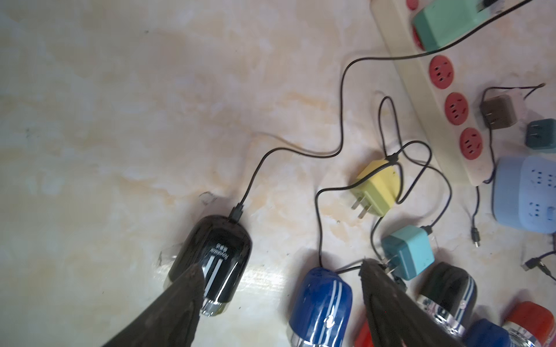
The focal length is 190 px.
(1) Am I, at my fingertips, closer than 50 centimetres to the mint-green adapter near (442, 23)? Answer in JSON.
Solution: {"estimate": true}
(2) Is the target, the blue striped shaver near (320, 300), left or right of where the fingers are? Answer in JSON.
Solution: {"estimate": "right"}
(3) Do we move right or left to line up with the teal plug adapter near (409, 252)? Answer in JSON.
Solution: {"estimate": "right"}
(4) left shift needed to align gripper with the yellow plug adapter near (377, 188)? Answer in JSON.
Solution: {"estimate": false}
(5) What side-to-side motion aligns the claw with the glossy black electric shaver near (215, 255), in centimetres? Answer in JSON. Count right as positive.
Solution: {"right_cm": -5.1}
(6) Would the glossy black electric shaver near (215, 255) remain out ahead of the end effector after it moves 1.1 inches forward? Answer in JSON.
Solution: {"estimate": true}
